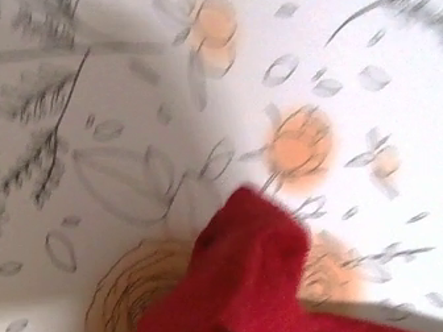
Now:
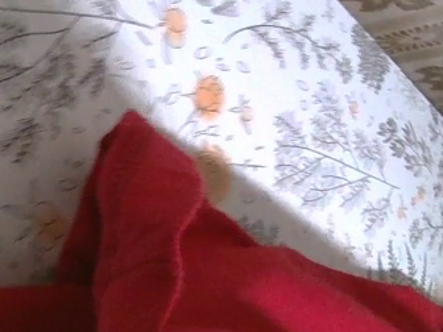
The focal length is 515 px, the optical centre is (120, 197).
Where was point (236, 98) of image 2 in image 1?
[361, 138]
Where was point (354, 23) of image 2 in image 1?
out of view
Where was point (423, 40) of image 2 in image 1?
out of view
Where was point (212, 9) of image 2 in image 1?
out of view
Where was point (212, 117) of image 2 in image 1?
[310, 184]
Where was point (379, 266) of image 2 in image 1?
out of view
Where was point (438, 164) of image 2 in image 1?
out of view
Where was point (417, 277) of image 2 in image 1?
out of view
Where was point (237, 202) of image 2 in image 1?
[374, 322]
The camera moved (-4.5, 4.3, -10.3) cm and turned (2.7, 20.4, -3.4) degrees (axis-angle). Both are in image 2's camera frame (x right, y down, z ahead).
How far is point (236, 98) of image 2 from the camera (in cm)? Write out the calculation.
Same point in image 1: (361, 138)
Lens distortion: small
Corrected for the turn = (361, 138) rotated by (-2.7, -20.4, 3.4) degrees = (164, 175)
Shift in y = 175 - 98 = 77 px
Pixels from centre = 175 - 197 = -22 px
Depth = (focal length * move down - pixels from centre * move ahead) / shift = (515 * 4.3 - (-22) * (-10.3)) / 77 = (2214.5 - 226.6) / 77 = 1987.9 / 77 = 25.8 cm
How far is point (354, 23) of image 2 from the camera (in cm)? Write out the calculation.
Same point in image 1: out of view, so can't triangulate
Estimated depth: about 33.5 cm
